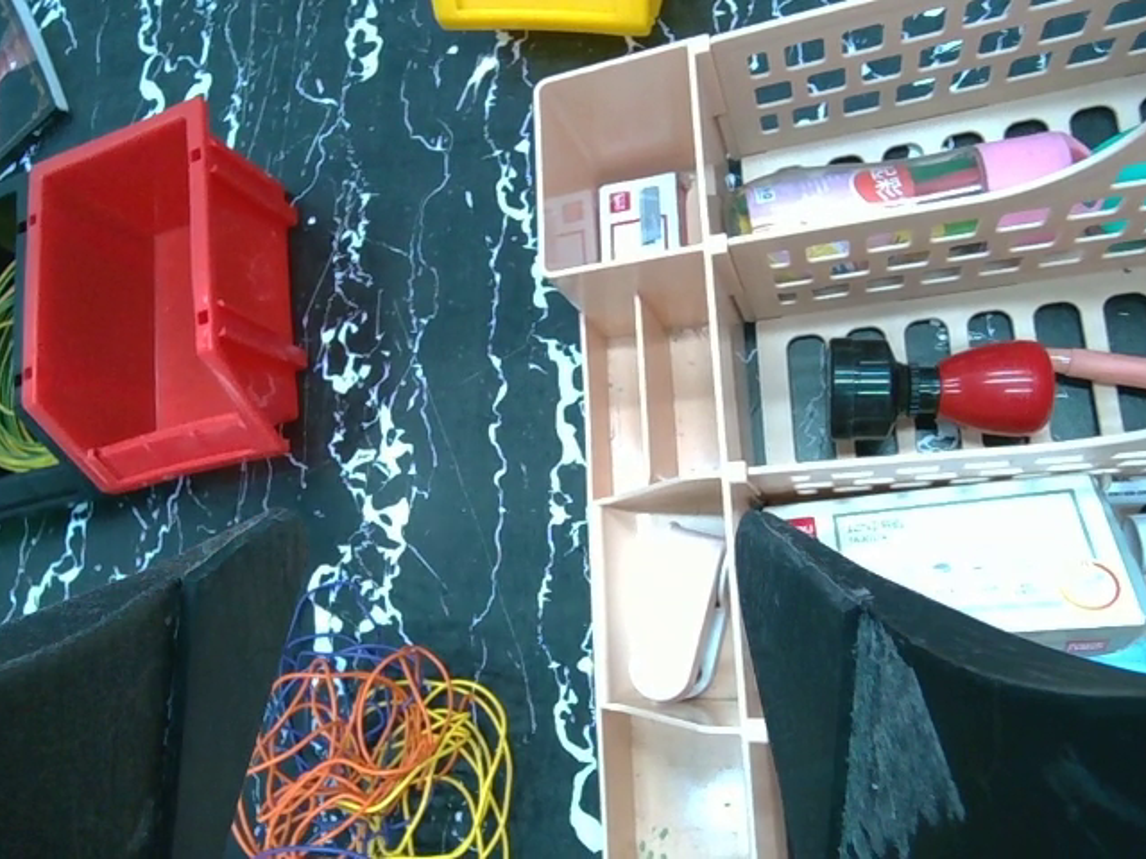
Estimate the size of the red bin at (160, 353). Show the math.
Physical size ≈ 18.7 cm
Edges: (147, 120), (170, 477)
Size in pixels = √((170 − 147)² + (477 − 120)²) = 358 px
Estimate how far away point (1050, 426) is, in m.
0.296
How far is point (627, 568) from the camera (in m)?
0.318
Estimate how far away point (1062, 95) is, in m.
0.312
